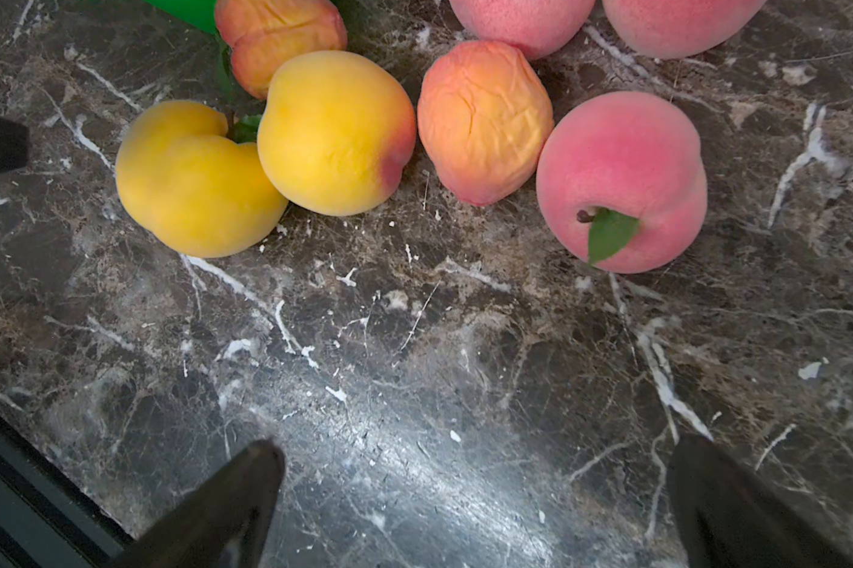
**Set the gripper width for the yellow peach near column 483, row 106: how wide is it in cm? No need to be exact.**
6

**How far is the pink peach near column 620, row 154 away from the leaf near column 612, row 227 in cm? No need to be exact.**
3

